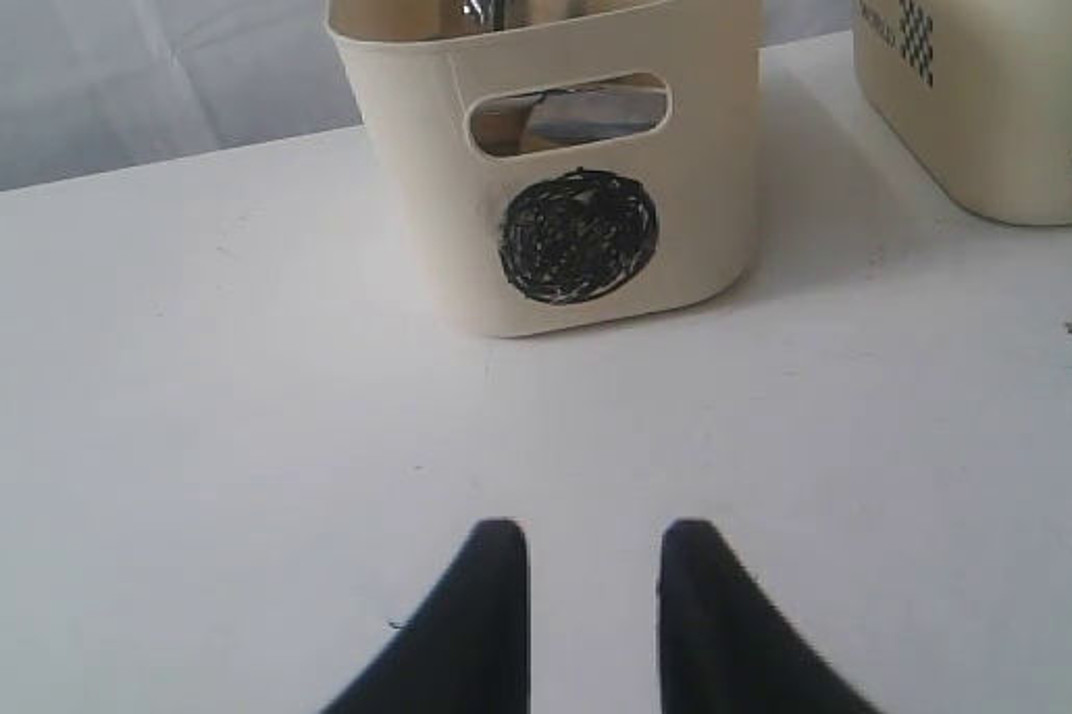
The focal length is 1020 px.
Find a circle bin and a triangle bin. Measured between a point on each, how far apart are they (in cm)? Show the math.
Circle bin: pixel (710, 115), depth: about 44.1 cm
Triangle bin: pixel (1000, 78), depth: about 47.1 cm
Gap across the image: about 13.7 cm
Depth gap = 47.1 - 44.1 = 3.0 cm
Straight-line distance = sqrt(gap across the image^2 + depth gap^2) = sqrt(13.7^2 + 3.0^2) = 14.0 cm
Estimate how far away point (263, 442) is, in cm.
45.5
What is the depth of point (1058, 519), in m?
0.356
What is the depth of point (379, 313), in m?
0.527
